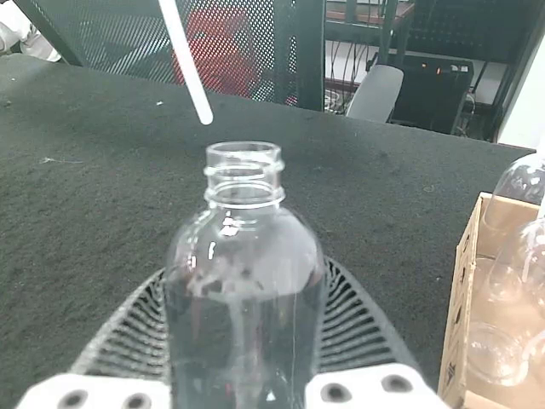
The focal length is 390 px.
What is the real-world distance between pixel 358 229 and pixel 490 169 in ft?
0.48

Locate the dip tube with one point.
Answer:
(188, 60)

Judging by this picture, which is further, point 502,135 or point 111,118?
point 502,135

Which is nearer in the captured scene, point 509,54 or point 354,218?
point 354,218

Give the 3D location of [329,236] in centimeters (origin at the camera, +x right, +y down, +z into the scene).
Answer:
(4.6, 2.7, 28.8)

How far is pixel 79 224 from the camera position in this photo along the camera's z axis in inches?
12.23

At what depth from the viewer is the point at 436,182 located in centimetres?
33.0

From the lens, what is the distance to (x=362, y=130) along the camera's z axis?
400 mm

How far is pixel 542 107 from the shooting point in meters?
1.61

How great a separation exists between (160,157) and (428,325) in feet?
0.91

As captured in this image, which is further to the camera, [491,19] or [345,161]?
[491,19]

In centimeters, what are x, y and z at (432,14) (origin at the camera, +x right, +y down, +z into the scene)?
(73.4, -82.8, 173.3)

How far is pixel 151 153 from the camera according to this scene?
38.8 cm

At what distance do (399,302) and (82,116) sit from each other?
0.40m

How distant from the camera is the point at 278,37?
0.59 m

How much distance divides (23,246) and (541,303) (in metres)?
0.36

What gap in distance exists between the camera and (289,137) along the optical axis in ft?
1.30

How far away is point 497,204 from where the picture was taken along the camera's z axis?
252mm

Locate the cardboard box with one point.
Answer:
(456, 342)
